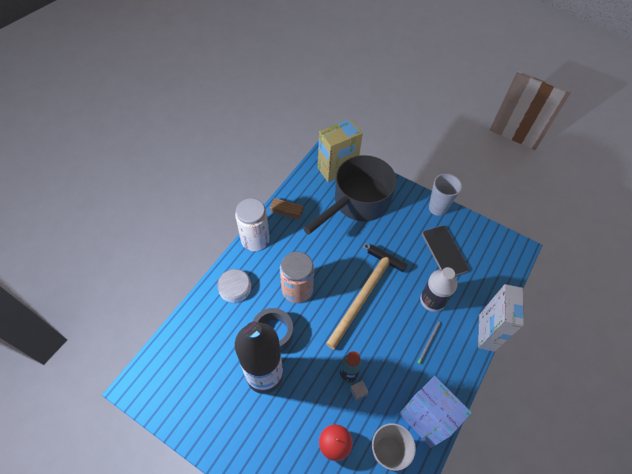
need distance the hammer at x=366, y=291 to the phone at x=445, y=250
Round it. 0.3 metres.
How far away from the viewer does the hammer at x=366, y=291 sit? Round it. 1.2 metres.
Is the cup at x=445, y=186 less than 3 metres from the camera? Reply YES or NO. YES.
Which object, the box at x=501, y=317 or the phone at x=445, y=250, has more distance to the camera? The phone.
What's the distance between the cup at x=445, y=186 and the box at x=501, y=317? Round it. 0.4 metres.
